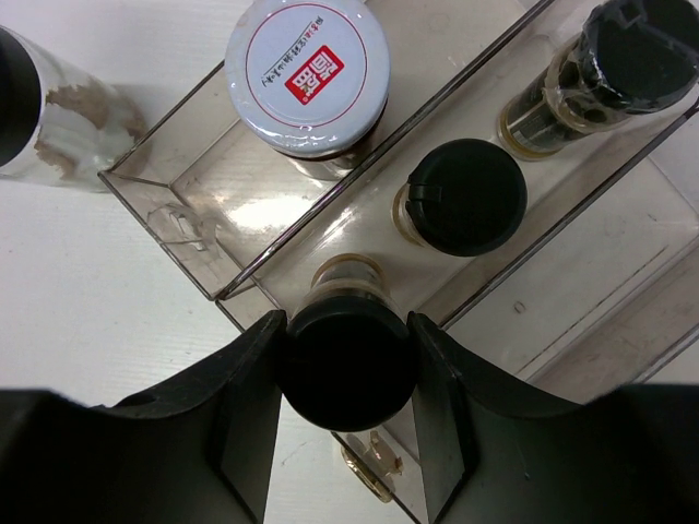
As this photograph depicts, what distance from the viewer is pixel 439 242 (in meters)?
0.15

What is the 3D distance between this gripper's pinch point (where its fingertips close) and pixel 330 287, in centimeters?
1.3

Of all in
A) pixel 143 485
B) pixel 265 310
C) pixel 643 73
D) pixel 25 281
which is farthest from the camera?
pixel 25 281

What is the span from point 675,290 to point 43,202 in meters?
0.37

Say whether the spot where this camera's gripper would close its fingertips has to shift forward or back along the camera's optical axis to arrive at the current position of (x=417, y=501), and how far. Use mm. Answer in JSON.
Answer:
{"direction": "forward", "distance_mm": 55}

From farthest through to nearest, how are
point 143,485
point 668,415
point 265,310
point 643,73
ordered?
point 265,310 > point 643,73 > point 143,485 > point 668,415

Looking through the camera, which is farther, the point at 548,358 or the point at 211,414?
the point at 548,358

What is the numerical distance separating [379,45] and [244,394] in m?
0.13

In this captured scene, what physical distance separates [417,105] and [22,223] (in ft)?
0.82

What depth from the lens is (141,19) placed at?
25.2 cm

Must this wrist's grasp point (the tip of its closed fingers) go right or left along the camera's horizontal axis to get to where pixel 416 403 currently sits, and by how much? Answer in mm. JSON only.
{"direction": "right", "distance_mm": 21}

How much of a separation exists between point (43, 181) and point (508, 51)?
25.6 cm

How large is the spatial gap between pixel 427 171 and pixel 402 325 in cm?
5.3

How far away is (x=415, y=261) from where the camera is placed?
25.5 centimetres

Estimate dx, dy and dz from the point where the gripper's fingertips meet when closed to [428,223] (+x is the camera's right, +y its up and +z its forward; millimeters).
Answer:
(28, 33, -2)

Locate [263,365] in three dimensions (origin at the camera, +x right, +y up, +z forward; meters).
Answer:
(-0.021, -0.026, 0.108)

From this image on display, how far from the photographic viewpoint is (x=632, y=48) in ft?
0.46

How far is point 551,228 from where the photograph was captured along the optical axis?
193 millimetres

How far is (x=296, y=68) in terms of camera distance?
0.15 metres

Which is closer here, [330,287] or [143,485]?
[143,485]

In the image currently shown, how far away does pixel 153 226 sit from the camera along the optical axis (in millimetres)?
196

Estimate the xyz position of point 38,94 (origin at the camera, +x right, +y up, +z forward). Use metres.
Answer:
(-0.123, 0.066, 0.170)

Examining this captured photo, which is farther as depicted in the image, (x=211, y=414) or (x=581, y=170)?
(x=581, y=170)

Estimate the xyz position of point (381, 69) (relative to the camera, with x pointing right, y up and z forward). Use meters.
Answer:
(0.013, 0.068, 0.153)

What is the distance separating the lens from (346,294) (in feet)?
0.45

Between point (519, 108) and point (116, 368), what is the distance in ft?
0.91

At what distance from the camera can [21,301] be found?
0.876ft
